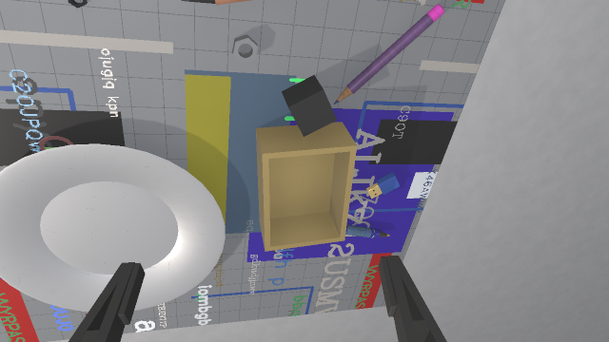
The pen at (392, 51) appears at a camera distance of 11.9 in.
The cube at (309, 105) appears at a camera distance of 11.5 in.
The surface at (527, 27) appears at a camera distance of 47.4 in.
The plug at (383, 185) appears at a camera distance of 15.0 in.
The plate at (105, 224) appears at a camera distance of 13.4 in.
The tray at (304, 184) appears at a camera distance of 14.4 in.
